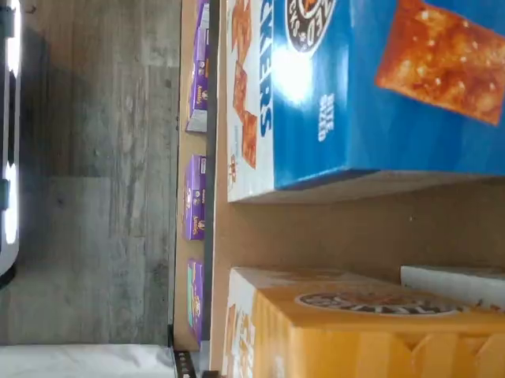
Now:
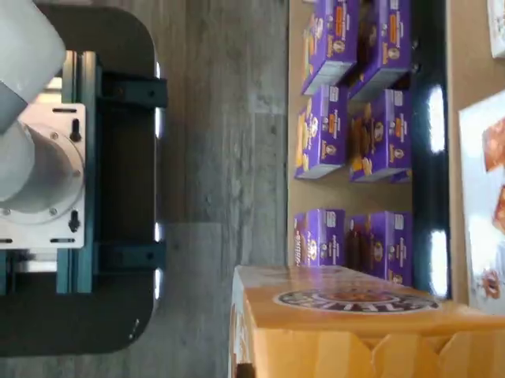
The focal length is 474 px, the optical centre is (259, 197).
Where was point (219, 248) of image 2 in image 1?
[108, 204]
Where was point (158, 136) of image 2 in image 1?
[13, 71]
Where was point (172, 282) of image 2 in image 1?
[54, 238]
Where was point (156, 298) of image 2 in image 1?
[9, 242]
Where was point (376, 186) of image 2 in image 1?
hidden
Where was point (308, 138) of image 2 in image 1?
[190, 86]
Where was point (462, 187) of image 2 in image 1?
[226, 79]
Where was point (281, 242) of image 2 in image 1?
[174, 198]
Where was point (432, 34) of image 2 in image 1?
out of view
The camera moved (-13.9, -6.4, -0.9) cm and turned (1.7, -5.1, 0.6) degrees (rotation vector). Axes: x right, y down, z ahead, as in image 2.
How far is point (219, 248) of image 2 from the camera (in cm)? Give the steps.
Same point in image 1: (108, 204)
Lens distortion: small
Without the rotation = (108, 204) rotated by (-1.7, 5.1, -0.6) degrees = (153, 219)
Parallax in x = 153 − 219 = -66 px
Pixels from centre = 153 − 259 = -106 px
Depth = (focal length × move right − pixels from centre × move ahead) / parallax = (474 × (-13.9) − (-106) × (-0.9)) / (-66) = (-6588.6 − 95.4) / (-66) = -6684 / (-66) = 101.3 cm
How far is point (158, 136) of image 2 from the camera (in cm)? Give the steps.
Same point in image 1: (13, 71)
Lens distortion: small
Without the rotation = (13, 71) rotated by (-1.7, 5.1, -0.6) degrees = (65, 93)
Parallax in x = 65 − 158 = -93 px
Pixels from centre = 65 − 259 = -194 px
Depth = (focal length × move right − pixels from centre × move ahead) / parallax = (474 × (-13.9) − (-194) × (-0.9)) / (-93) = (-6588.6 − 174.6) / (-93) = -6763.2 / (-93) = 72.7 cm
